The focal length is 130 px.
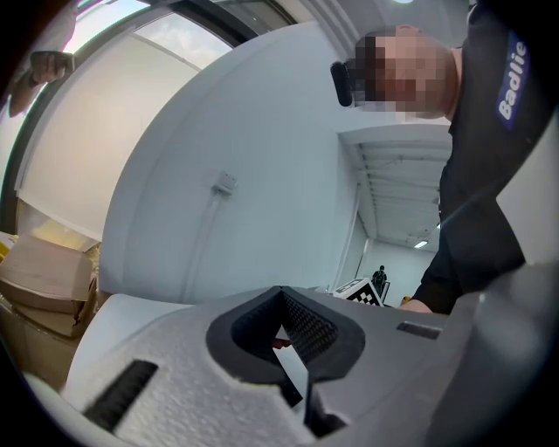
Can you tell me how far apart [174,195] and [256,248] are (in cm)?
44.6

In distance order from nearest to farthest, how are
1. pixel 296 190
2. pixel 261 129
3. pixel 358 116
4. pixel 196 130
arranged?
pixel 196 130
pixel 261 129
pixel 296 190
pixel 358 116

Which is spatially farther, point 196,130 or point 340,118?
point 340,118

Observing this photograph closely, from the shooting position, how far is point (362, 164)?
168.0 cm

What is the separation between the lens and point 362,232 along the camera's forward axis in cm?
371.4

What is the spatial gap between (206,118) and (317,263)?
1.339 m

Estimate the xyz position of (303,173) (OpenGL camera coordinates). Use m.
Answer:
(0.161, 0.344, -0.879)

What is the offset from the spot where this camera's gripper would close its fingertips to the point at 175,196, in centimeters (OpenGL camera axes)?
(-37.3, 14.3, -27.7)

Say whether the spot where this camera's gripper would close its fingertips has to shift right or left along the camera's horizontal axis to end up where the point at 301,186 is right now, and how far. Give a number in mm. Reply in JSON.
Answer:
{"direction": "right", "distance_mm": 140}

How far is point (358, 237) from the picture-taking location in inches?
131.75

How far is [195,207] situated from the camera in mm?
444

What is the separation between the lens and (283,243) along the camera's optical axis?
82.5 centimetres

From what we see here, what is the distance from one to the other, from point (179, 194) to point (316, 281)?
1379 millimetres

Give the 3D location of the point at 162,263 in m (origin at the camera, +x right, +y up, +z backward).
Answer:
(-0.427, -0.148, -0.371)

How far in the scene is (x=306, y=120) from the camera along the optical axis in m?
0.826

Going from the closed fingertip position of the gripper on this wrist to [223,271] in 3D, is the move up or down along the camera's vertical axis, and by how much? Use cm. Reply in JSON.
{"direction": "down", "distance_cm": 17.0}

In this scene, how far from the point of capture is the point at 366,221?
3.373 meters

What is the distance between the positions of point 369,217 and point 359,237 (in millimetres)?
613

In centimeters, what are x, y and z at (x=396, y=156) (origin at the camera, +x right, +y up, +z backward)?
(157.5, 89.1, -132.5)

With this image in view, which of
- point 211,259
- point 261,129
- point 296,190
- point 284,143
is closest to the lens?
point 211,259

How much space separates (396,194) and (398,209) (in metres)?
0.733

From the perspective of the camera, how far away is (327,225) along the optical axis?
4.161 feet

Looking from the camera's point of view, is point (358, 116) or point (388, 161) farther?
point (388, 161)

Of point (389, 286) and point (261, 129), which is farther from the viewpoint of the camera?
point (389, 286)

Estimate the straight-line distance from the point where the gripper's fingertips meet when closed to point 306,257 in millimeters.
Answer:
996

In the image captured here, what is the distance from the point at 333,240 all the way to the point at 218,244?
1.275m

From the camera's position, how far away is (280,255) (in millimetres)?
822
